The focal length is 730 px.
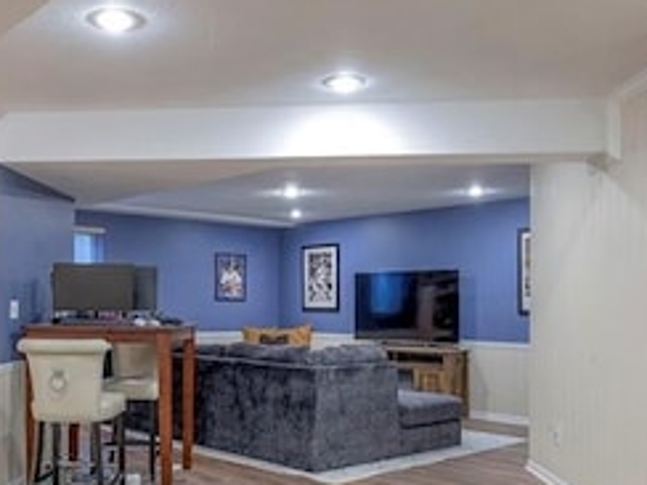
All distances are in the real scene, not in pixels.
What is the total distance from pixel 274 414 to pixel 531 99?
272 centimetres

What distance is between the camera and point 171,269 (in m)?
8.91

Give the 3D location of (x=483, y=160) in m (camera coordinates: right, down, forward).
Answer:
(0.85, -0.43, 4.32)

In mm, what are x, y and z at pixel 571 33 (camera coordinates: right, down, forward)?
(959, -819, 3226)

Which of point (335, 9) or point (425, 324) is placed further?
point (425, 324)

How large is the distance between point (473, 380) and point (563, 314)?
3280 millimetres

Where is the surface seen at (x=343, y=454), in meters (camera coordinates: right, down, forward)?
(0.11, 1.54, 5.20)

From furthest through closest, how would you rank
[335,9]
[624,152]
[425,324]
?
[425,324] → [624,152] → [335,9]

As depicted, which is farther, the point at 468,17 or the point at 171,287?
the point at 171,287

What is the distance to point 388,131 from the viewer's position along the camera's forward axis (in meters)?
4.19

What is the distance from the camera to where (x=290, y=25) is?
2.98 meters

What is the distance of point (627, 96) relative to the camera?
4072 mm

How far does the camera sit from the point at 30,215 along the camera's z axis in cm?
478

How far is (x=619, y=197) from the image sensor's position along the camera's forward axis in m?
4.18

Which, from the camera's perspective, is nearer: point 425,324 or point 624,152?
point 624,152

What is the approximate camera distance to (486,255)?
8.21m

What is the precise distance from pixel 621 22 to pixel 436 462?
11.4 ft

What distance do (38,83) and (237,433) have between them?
3096 mm

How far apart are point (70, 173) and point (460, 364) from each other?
4805 mm

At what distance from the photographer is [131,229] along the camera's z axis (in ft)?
28.1

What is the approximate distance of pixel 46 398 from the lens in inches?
153

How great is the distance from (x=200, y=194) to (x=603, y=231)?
451 centimetres

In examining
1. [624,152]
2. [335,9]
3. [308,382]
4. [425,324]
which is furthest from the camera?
[425,324]
